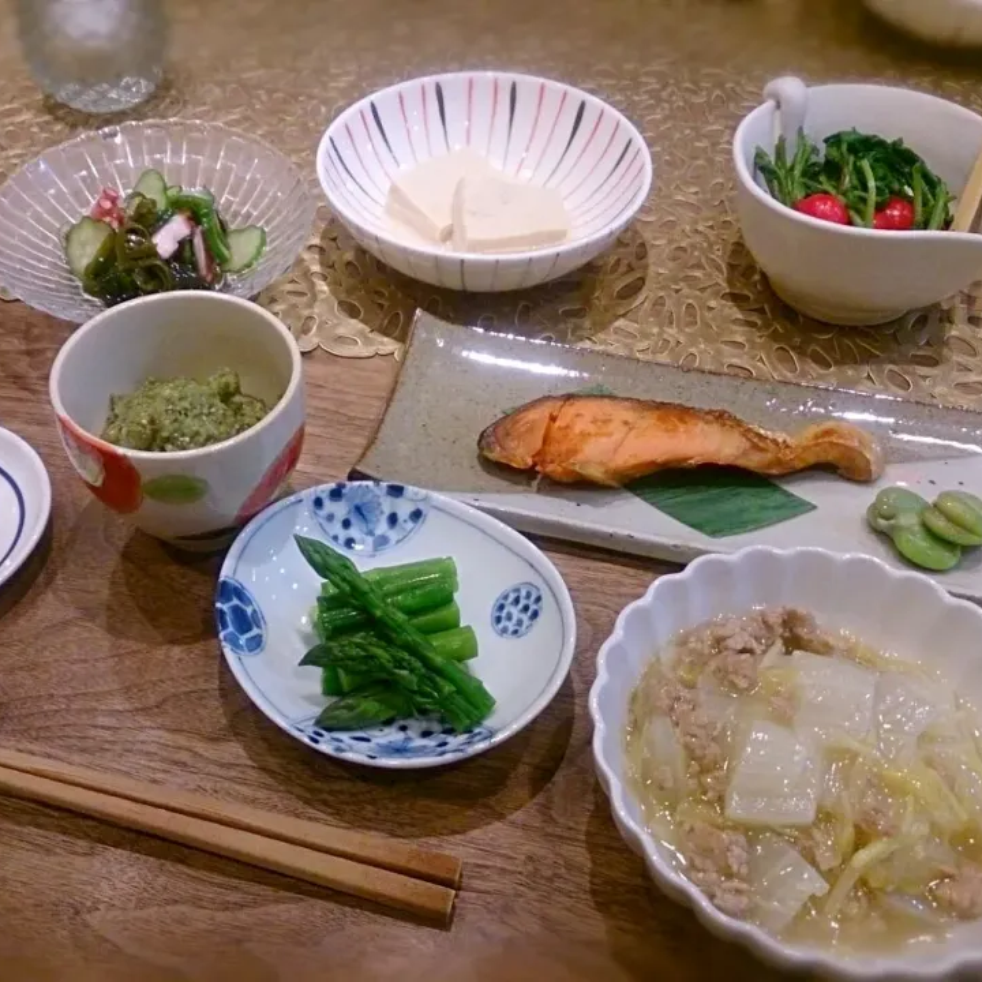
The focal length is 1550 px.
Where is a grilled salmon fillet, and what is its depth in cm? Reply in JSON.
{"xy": [663, 442], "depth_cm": 57.1}
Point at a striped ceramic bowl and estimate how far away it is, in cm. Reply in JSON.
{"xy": [510, 145], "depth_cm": 72.3}
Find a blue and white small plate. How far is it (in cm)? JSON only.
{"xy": [392, 539], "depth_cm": 54.7}
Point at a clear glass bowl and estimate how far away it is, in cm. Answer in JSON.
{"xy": [119, 167], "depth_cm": 70.0}
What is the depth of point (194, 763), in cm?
50.2
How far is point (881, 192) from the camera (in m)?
0.647
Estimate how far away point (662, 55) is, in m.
0.823
